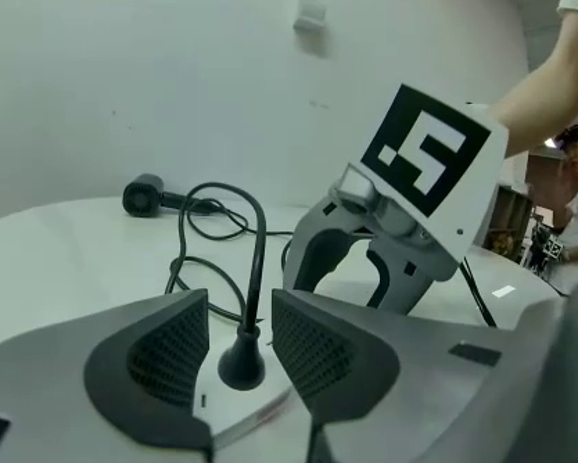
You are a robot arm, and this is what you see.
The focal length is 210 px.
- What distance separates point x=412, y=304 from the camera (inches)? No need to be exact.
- 5 inches
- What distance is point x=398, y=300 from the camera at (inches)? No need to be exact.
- 5 inches
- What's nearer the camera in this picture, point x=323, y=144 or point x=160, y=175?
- Point x=160, y=175
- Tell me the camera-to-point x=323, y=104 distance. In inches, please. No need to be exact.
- 21 inches
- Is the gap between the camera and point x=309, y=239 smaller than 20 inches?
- Yes
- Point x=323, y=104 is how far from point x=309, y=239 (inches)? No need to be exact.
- 20 inches
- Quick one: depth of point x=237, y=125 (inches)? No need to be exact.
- 19 inches
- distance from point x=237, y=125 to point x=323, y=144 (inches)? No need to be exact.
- 10 inches
